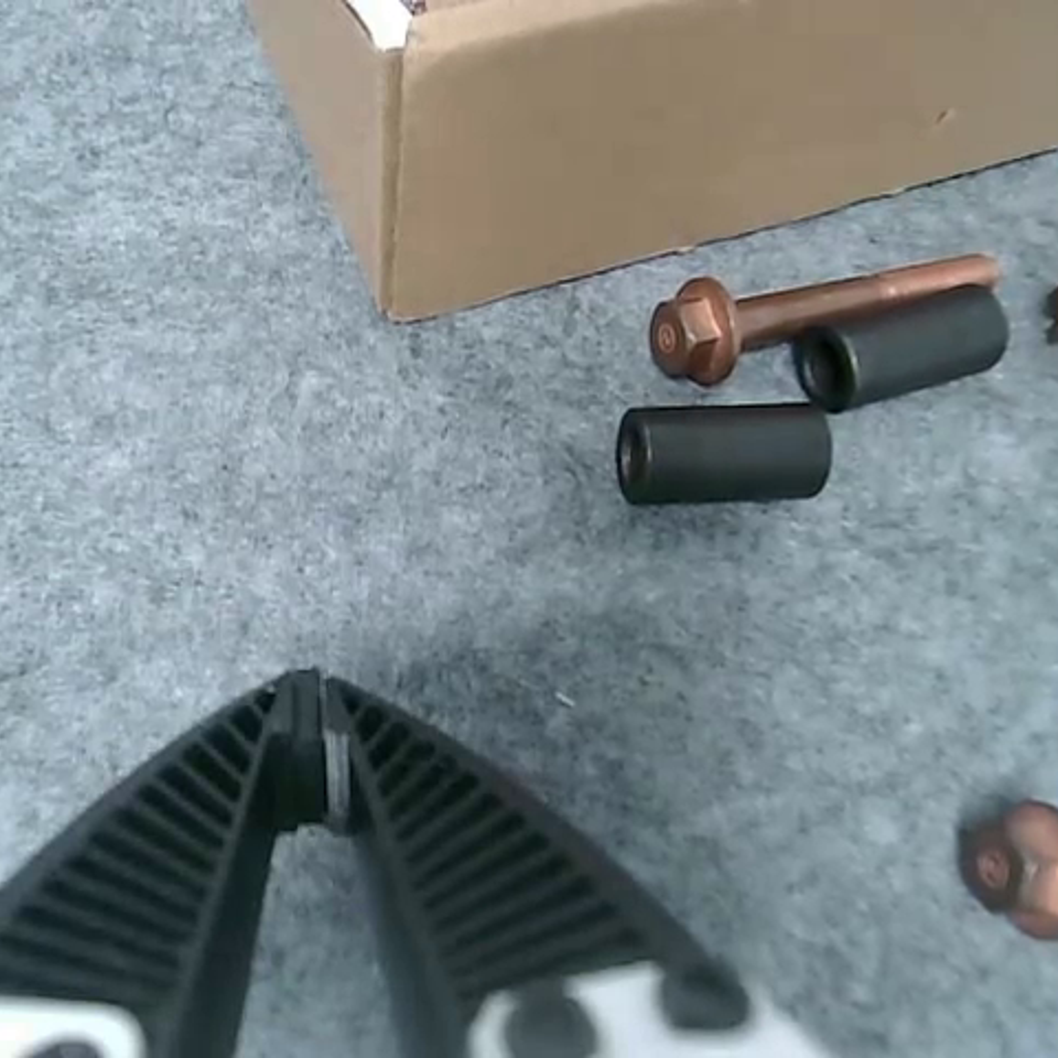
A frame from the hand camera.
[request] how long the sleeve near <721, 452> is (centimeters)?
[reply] 3.7
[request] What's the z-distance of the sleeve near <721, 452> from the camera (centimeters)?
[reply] 17.7
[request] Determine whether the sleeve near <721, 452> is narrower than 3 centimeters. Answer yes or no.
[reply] Yes
